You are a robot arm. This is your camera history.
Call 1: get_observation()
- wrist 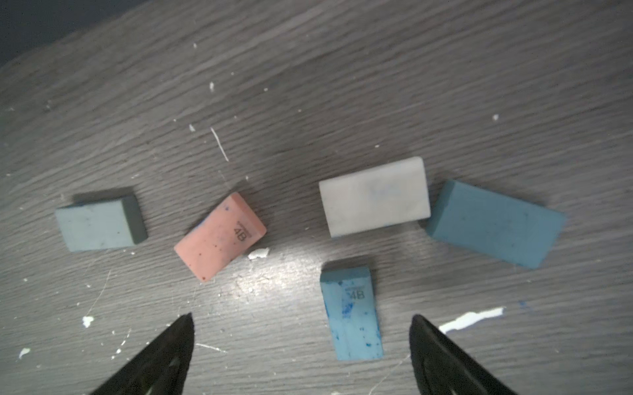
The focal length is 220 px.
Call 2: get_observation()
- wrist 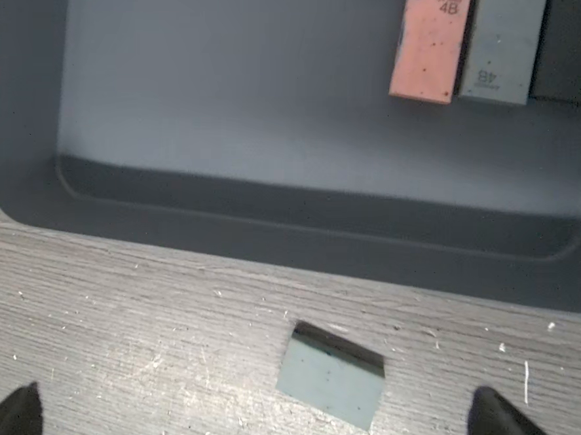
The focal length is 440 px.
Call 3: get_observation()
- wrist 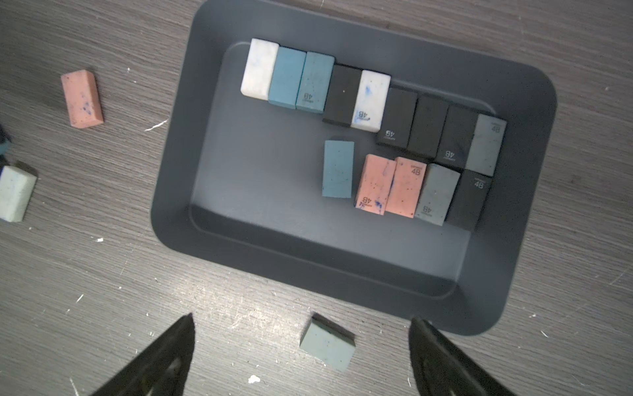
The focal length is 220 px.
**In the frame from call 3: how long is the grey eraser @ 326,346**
I make the grey eraser @ 326,346 about 4 centimeters.

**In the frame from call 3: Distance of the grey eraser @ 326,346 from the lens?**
Roughly 20 centimeters.

